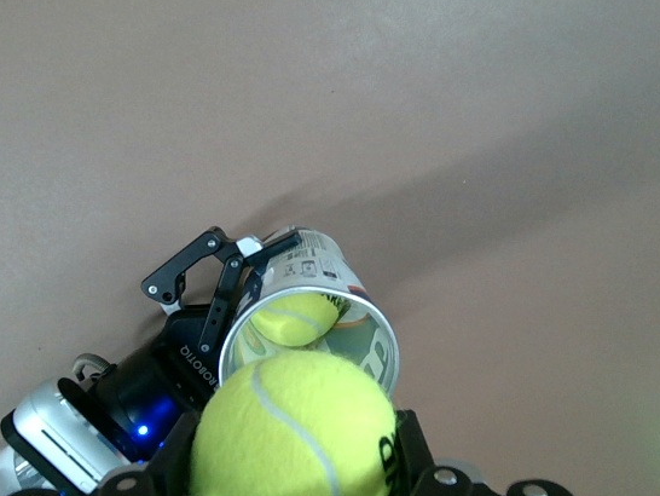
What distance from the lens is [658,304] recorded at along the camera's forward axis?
442mm

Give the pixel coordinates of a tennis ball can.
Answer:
(357, 318)

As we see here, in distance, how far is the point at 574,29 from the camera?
37.4 centimetres

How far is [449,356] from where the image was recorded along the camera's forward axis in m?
0.432

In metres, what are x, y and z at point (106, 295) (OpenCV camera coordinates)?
(-0.185, 0.040, 0.385)

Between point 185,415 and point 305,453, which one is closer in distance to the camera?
point 305,453

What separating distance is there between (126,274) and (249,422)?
0.981ft

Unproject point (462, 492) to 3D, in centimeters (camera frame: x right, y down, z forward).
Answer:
(3.0, 5.6, 10.5)

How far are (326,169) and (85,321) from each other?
23.8 cm

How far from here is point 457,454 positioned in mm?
460

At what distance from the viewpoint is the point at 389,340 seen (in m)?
0.210

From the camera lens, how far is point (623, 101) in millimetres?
391

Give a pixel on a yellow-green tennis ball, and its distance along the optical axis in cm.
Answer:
(294, 445), 11.8 cm

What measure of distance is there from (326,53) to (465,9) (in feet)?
0.371

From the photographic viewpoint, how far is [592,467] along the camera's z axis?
480 mm

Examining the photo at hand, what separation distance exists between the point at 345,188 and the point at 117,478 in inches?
11.85

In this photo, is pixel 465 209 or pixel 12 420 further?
pixel 465 209

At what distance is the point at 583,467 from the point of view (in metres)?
0.479

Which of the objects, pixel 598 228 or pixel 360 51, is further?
pixel 598 228
